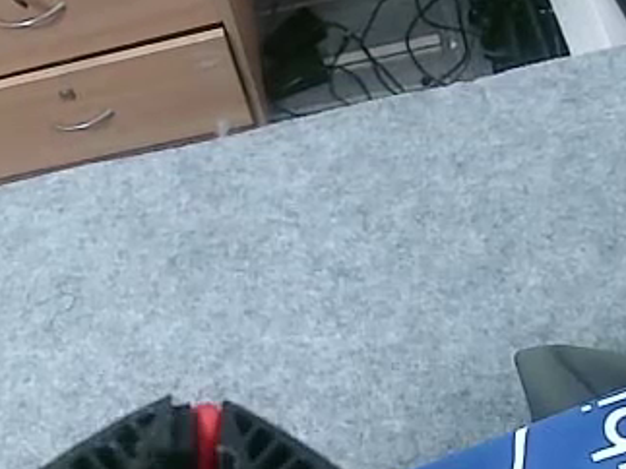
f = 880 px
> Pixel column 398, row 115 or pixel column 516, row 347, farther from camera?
pixel column 398, row 115
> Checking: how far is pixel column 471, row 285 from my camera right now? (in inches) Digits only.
14.5
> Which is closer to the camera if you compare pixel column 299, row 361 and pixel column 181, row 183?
pixel column 299, row 361
